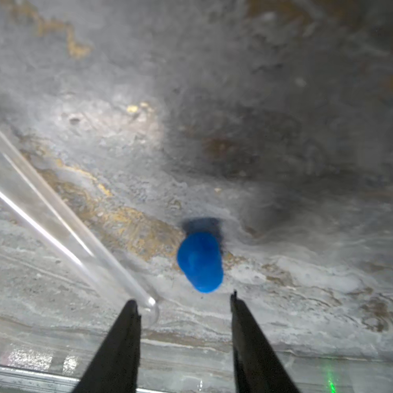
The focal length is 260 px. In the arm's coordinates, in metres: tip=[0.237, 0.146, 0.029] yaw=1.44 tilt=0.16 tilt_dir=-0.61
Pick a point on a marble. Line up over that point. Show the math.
Marble: pixel (354, 99)
Where the gripper would land: (193, 293)
Offset right in the picture ≈ 0.041 m
Offset up in the picture ≈ 0.071 m
Picture right, in the arm's axes = (cos(yaw), sin(yaw)) = (cos(1.44), sin(1.44)) = (0.130, 0.991)
Picture up, in the arm's axes = (-sin(yaw), cos(yaw)) = (-0.991, 0.130)
Move = offset right × picture right + offset up × picture up = 0.041 × (0.130, 0.991) + 0.071 × (-0.991, 0.130) = (-0.065, 0.050) m
New position = tip + move = (0.237, 0.146) + (-0.065, 0.050) = (0.172, 0.196) m
Length of the move = √((-0.065)² + 0.050²) = 0.082 m
Lined up already (within 0.02 m)? 0.082 ≥ 0.02, so no
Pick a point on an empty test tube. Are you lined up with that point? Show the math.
Empty test tube: pixel (8, 164)
Where the gripper would land: (193, 293)
Offset right in the picture ≈ -0.068 m
Offset up in the picture ≈ 0.043 m
Picture right, in the arm's axes = (cos(yaw), sin(yaw)) = (cos(1.44), sin(1.44)) = (0.130, 0.991)
Picture up, in the arm's axes = (-sin(yaw), cos(yaw)) = (-0.991, 0.130)
Move = offset right × picture right + offset up × picture up = -0.068 × (0.130, 0.991) + 0.043 × (-0.991, 0.130) = (-0.051, -0.062) m
New position = tip + move = (0.237, 0.146) + (-0.051, -0.062) = (0.186, 0.084) m
Length of the move = √((-0.051)² + (-0.062)²) = 0.080 m
Lined up (within 0.02 m)? 0.080 ≥ 0.02, so no
